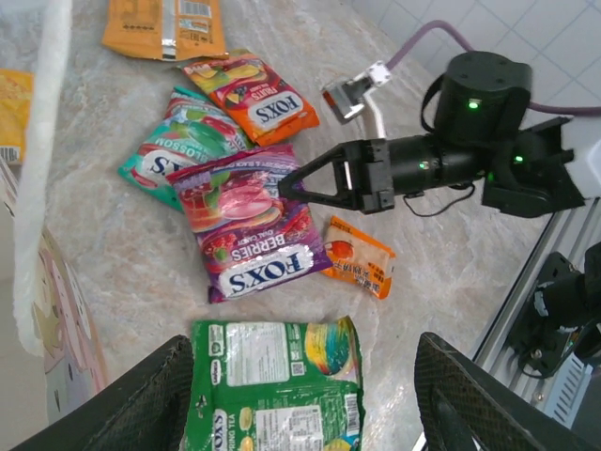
Input: Nudging the teal packet at (197,133) sideways with fingers on its right side in the camera's view: toward the gripper or away from the gripper?
Output: away from the gripper
Input: Starting at the orange-yellow packet at (363,262) in the picture, which horizontal direction leads away from the teal packet at (197,133), right or left?
Output: right
Input: If the purple packet at (259,241) and the orange-yellow packet at (363,262) were packed into a tray keeping their left-to-right order from the photo, which end would the orange-yellow packet at (363,262) go in, right or left?
Output: right
